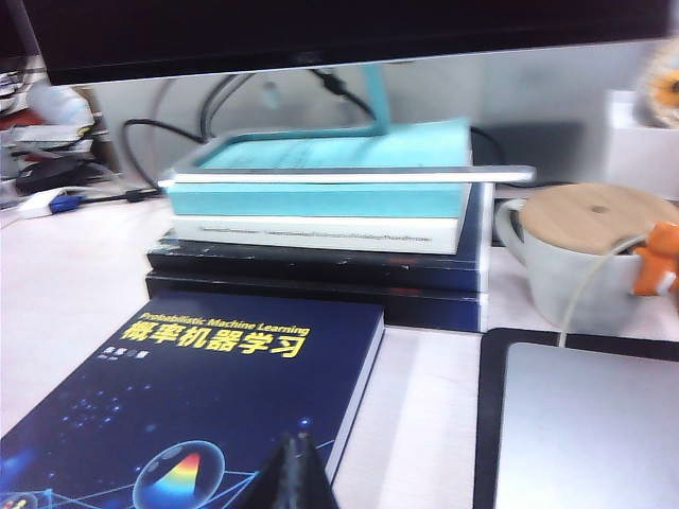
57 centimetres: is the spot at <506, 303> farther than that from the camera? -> no
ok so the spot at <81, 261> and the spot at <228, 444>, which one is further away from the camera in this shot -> the spot at <81, 261>
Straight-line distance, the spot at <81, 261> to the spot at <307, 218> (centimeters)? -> 29.1 centimetres
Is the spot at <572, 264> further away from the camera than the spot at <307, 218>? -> no
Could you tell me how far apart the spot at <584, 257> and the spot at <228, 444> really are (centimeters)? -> 24.3 centimetres
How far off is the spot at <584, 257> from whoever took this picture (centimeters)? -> 30.7 centimetres
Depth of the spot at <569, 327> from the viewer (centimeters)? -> 34.5 centimetres
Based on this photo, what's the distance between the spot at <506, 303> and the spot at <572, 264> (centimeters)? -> 8.0 centimetres
